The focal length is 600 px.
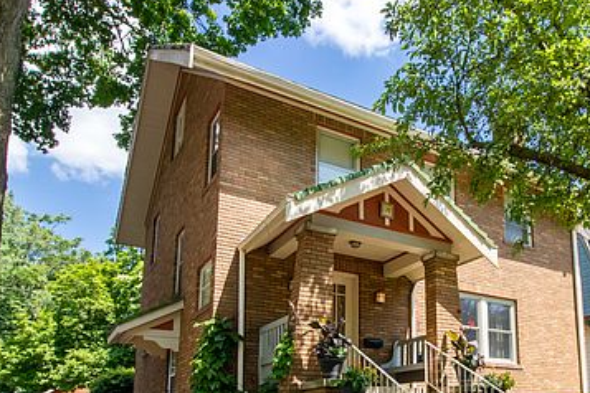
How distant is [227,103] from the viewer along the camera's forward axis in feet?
40.8

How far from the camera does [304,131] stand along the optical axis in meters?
13.2

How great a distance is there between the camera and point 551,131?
6321 millimetres

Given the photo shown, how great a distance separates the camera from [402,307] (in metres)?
12.5

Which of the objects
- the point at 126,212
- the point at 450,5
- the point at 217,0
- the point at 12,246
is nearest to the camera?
the point at 450,5

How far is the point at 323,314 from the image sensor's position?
9.40 metres

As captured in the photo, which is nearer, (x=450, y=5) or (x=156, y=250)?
(x=450, y=5)

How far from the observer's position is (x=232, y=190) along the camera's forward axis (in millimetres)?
11927

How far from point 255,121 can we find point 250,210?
1.90 metres

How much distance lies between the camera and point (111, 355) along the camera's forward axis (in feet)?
91.3

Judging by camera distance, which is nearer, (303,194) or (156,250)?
(303,194)

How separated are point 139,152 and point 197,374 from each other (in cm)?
1029

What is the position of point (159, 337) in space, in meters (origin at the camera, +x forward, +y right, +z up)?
(14.43, -3.16, -3.35)

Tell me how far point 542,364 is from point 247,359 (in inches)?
338

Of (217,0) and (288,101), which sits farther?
(217,0)

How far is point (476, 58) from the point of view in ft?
22.6

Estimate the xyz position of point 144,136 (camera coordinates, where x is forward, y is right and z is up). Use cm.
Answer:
(1878, -436, 172)

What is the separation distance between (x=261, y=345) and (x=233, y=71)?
520 centimetres

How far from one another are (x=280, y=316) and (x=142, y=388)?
9377 millimetres

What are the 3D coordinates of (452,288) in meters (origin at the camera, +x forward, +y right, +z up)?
(10.80, 2.91, -1.69)

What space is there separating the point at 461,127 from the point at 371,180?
10.2 ft

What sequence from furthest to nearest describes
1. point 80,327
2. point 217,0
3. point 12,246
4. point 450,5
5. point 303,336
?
point 12,246 > point 80,327 > point 217,0 > point 303,336 > point 450,5

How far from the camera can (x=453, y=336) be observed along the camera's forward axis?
10.4 metres
